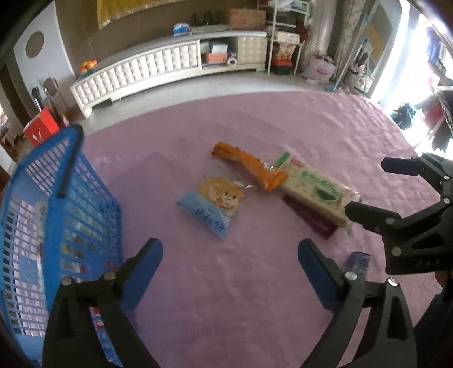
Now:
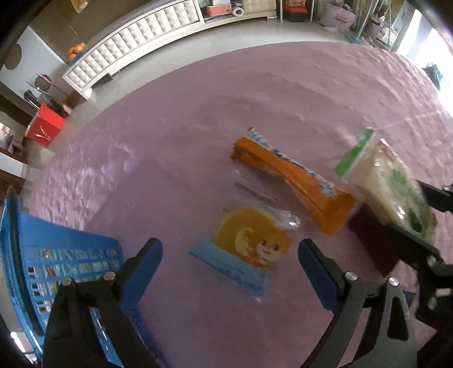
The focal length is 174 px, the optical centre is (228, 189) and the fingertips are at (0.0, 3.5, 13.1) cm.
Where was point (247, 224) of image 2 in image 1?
[216, 182]
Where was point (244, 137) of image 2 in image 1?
[221, 141]
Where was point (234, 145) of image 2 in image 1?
[214, 145]
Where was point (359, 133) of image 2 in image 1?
[298, 147]
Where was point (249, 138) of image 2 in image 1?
[223, 142]
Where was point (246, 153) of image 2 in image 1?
[221, 150]
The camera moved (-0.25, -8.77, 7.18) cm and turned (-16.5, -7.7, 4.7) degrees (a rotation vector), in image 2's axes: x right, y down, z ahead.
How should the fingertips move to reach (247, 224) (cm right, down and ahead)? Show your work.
Same point in image 1: (216, 182)
Lens distortion: small
Without the rotation = (216, 182) rotated by (16.5, 7.7, -4.7) degrees = (237, 130)
Shift in y = 130 − 224 = -94 px
Pixels from centre = 130 − 189 = -59 px
Depth = (focal length × move down − pixels from centre × move ahead) ÷ shift = (174 × (-8.77) − (-59) × 7.18) ÷ (-94) = (-1525.98 − (-423.62)) ÷ (-94) = -1102.36 ÷ (-94) = 11.7 cm
Right of the camera = (x − centre x) × depth ÷ focal length = (247 − 228) × 11.7 ÷ 174 = 1.3 cm
Down from the camera = (y − centre y) × depth ÷ focal length = (224 − 189) × 11.7 ÷ 174 = 2.4 cm
From the fingertips = (right, down, depth) − fingertips = (1.3, 2.4, 11.7) − (0.0, 3.5, 13.1) = (1.3, -1.1, -1.4) cm
Between the fingers? maybe
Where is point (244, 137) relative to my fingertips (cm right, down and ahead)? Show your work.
Same point in image 1: (221, 141)
Lens distortion: small
Without the rotation = (221, 141) rotated by (16.5, 7.7, -4.7) degrees = (238, 80)
Shift in y = 80 − 137 = -57 px
Pixels from centre = 80 − 189 = -109 px
Depth = (focal length × move down − pixels from centre × move ahead) ÷ shift = (174 × (-8.77) − (-109) × 7.18) ÷ (-57) = (-1525.98 − (-782.62)) ÷ (-57) = -743.36 ÷ (-57) = 13.0 cm
Right of the camera ≈ 1.2 cm
Down from the camera ≈ -4.1 cm
From the fingertips = (right, down, depth) − fingertips = (1.2, -4.1, 13.0) − (0.0, 3.5, 13.1) = (1.2, -7.6, -0.1) cm
Between the fingers? no
